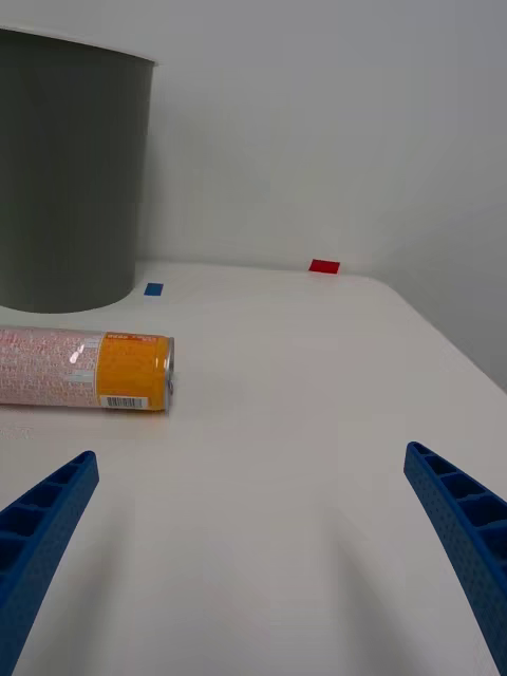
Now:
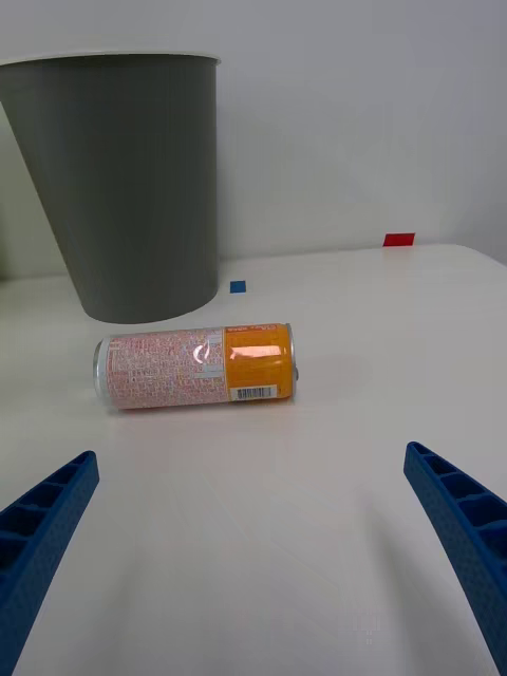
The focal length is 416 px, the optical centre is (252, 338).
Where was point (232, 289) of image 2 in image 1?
[147, 292]
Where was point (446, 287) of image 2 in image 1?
[352, 320]
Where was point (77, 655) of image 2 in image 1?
out of view
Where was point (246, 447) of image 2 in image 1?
[104, 456]
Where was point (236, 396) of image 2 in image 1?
[106, 403]
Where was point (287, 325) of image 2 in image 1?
[170, 339]
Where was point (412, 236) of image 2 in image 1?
[337, 265]
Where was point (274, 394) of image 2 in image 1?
[145, 406]
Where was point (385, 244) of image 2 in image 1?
[310, 269]
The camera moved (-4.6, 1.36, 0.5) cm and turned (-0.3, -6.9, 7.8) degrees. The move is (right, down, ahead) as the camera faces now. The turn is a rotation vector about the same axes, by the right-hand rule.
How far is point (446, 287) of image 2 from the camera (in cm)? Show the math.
In image 1: (352, 320)
Lens distortion: small
Corrected for the turn = (352, 320) rotated by (0.3, 6.9, -7.8) degrees = (403, 300)
Shift in x = 403 − 446 = -43 px
Pixels from centre = 403 − 252 = 151 px
Depth = (focal length × move right − pixels from centre × move ahead) / shift = (416 × (-4.6) − 151 × 0.5) / (-43) = (-1913.6 − 75.5) / (-43) = -1989.1 / (-43) = 46.3 cm
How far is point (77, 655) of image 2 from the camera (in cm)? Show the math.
In image 1: out of view, so can't triangulate
Depth by eye ≈ 16.3 cm
